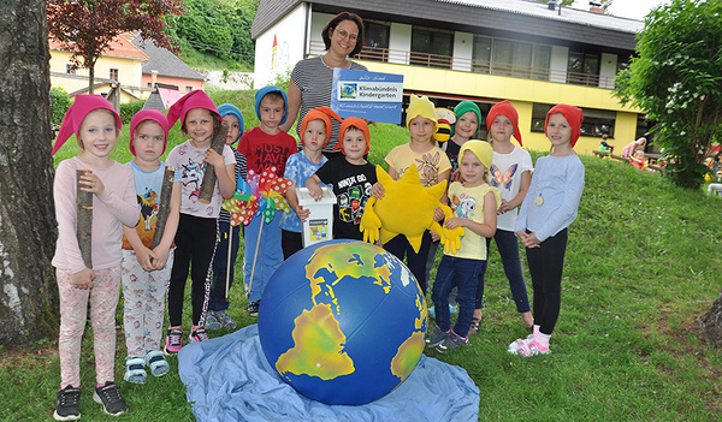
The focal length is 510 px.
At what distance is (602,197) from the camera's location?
416 inches

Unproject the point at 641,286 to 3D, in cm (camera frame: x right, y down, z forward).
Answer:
(401, 108, 726)

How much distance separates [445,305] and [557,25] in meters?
25.2

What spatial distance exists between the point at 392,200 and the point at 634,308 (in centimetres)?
402

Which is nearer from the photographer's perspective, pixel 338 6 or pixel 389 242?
pixel 389 242

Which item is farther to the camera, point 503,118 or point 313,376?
point 503,118

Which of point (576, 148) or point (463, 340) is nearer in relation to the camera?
point (463, 340)

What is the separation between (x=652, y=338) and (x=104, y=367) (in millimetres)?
5111

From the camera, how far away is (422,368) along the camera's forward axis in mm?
4211

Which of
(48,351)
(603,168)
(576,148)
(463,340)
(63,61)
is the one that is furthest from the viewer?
(63,61)

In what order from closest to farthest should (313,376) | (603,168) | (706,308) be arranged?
(313,376) → (706,308) → (603,168)

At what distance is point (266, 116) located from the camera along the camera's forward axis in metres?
4.93

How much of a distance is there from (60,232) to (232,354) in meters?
1.55

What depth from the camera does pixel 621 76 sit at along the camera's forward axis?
17422 millimetres

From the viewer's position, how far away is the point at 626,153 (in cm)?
1816

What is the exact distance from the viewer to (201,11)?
2805 inches

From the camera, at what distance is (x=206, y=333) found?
4594 millimetres

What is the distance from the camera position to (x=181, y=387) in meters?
3.77

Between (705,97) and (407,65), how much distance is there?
14584mm

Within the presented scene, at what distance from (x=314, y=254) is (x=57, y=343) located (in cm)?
249

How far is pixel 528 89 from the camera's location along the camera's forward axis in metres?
26.6

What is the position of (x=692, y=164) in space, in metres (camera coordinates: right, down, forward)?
(7.40, -1.05, 11.34)

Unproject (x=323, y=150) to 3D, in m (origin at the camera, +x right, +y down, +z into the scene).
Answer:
(-0.37, -0.58, 4.93)
